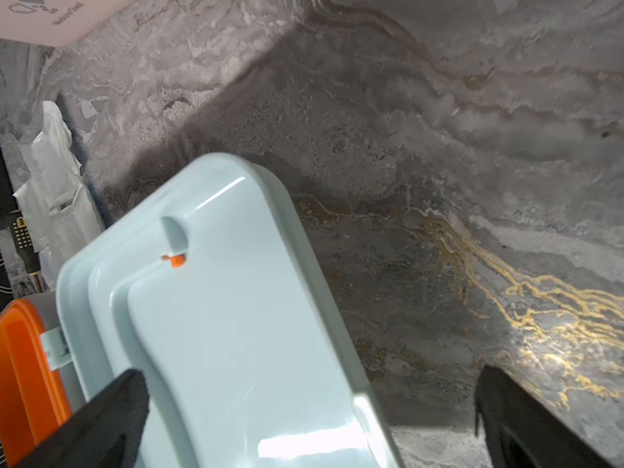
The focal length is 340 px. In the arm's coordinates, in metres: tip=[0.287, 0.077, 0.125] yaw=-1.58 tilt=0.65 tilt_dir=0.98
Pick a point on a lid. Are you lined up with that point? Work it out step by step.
Lid: at (266, 426)
Where the gripper would land, going straight down: (427, 270)
Gap right in the image ≈ -0.048 m
Gap up in the image ≈ -0.055 m
Image right, in the arm's axes = (cos(yaw), sin(yaw)) = (cos(-1.58), sin(-1.58)) = (-0.009, -1.000)
Image up, in the arm's axes = (-sin(yaw), cos(yaw)) = (1.000, -0.009)
Move = gap right × image right + gap up × image up = -0.048 × (-0.009, -1.000) + (-0.055) × (1.000, -0.009) = (-0.055, 0.048) m
Goal = tip + move = (0.287, 0.077) + (-0.055, 0.048) = (0.232, 0.125) m
Distance to move = √((-0.055)² + 0.048²) = 0.073 m
Lined up (within 0.02 m)? 0.073 ≥ 0.02, so no
